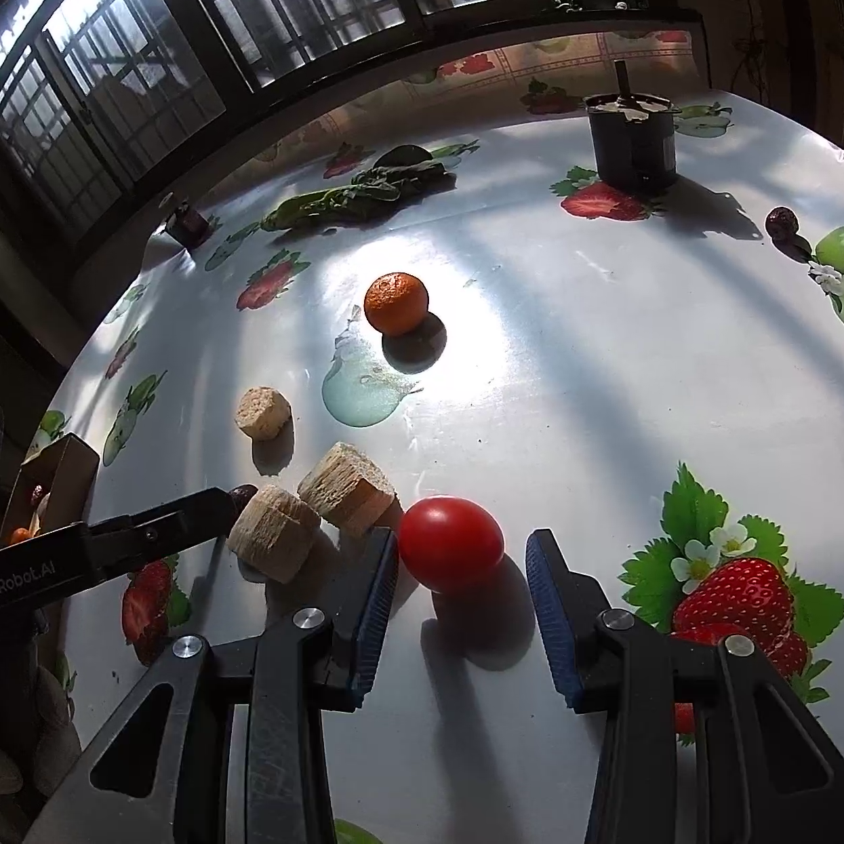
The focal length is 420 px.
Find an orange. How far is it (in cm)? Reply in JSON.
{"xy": [395, 304], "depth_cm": 18.9}
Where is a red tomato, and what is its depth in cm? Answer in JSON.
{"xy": [448, 539], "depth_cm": 11.3}
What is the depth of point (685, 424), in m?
0.134
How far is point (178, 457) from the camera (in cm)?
21.6
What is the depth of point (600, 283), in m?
0.184
